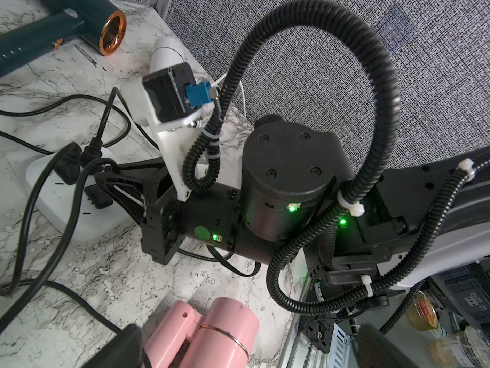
- The black plug at x=67, y=168: lateral and vertical shift needed to align the TCP (cm)?
- Left 18.7cm, then up 0.7cm.
- distance camera the black plug at x=67, y=168
Report lengths in cm.
- 24.6cm.
